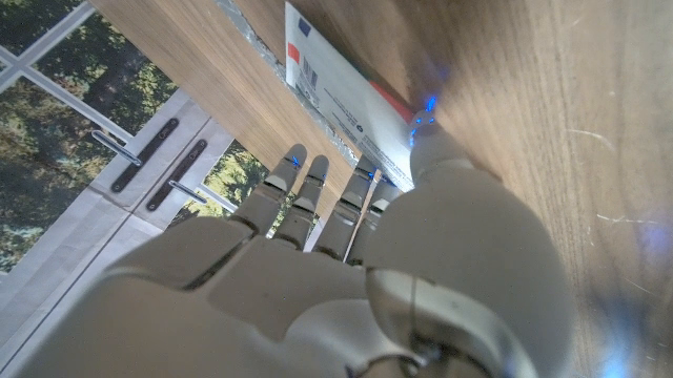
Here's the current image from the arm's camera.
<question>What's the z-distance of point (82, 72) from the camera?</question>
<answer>The camera is 29.9 cm from point (82, 72).</answer>
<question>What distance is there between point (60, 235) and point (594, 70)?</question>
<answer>49.9 cm</answer>
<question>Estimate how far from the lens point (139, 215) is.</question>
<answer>Roughly 34.0 cm.</answer>
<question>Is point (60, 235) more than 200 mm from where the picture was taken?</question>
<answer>yes</answer>
